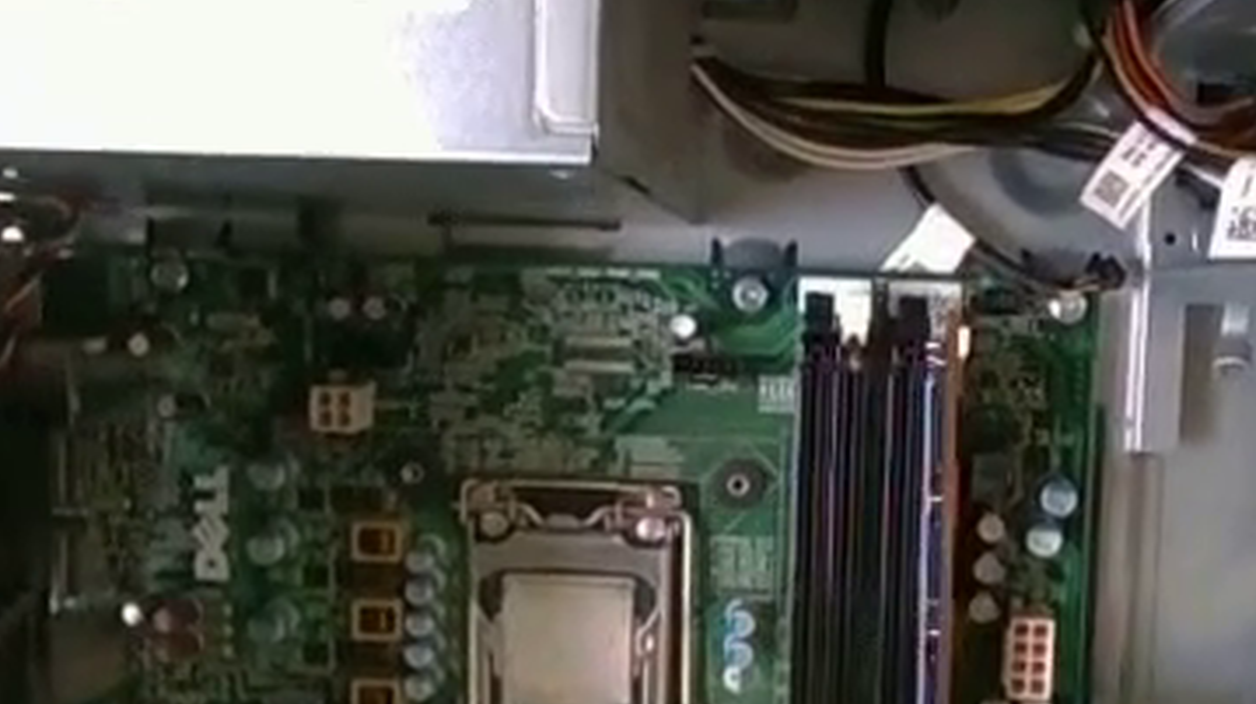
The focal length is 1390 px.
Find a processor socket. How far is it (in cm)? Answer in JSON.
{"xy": [575, 593], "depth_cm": 31.5}
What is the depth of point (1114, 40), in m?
0.276
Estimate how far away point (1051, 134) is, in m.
0.309
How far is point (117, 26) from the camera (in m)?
0.169
